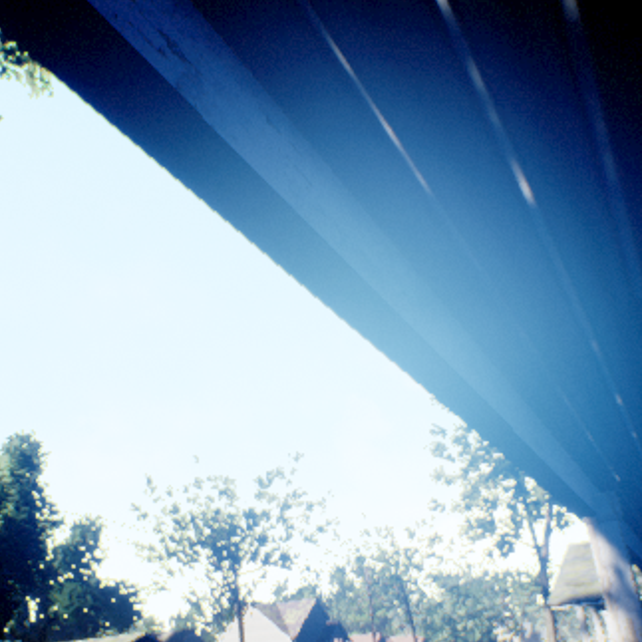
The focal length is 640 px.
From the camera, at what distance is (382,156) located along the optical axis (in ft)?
5.95

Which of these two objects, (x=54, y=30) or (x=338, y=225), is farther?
(x=338, y=225)

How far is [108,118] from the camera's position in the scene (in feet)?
4.11

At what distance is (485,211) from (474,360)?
0.84 metres

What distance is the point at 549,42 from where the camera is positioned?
1548mm

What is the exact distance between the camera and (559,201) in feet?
6.70

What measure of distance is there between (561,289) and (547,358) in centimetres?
64

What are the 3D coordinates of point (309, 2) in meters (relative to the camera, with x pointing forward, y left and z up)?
(1.41, 0.03, 0.66)

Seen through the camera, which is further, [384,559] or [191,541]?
[384,559]

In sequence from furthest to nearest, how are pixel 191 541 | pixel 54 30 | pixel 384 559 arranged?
pixel 384 559
pixel 191 541
pixel 54 30

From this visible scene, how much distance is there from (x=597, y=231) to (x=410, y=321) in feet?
2.36

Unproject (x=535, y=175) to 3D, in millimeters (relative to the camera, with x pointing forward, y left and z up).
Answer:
(1932, -632, 418)

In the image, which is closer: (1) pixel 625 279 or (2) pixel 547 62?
(2) pixel 547 62

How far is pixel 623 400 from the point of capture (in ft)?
11.8

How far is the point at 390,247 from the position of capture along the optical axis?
213cm

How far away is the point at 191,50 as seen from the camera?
4.33 ft

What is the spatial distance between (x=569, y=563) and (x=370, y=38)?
21.2m

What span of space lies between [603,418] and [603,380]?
629mm

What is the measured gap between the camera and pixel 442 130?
1.75 meters

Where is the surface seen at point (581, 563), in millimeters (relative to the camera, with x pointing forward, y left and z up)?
(19091, -8043, -7520)

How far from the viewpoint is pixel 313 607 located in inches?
2710

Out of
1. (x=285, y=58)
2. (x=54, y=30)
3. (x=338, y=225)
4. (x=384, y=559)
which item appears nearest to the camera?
(x=54, y=30)

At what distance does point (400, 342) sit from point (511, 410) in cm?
123
